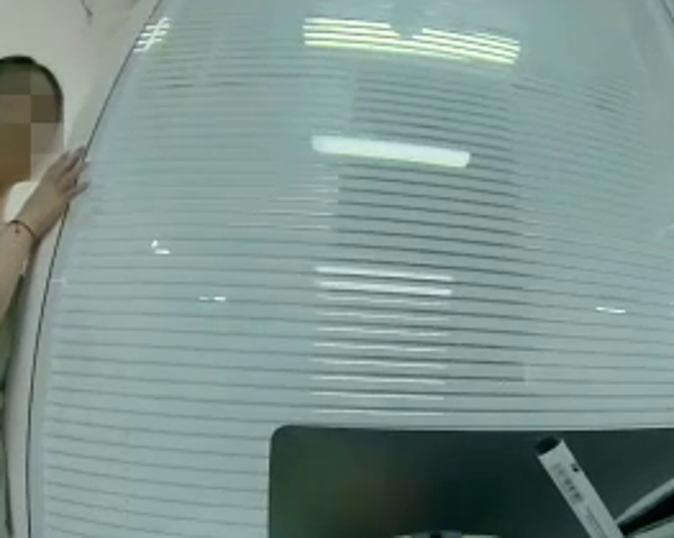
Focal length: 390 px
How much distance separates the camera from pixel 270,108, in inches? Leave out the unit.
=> 25.3
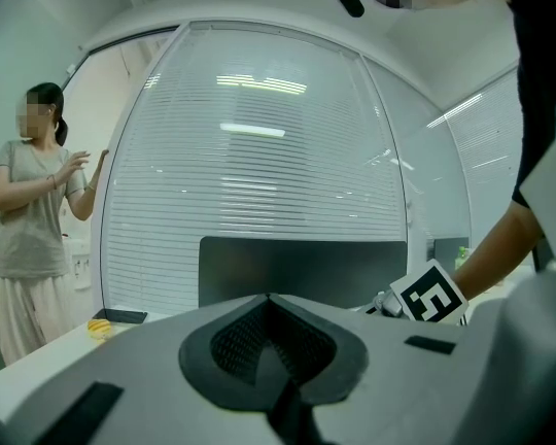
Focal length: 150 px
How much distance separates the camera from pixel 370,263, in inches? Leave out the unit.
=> 20.5
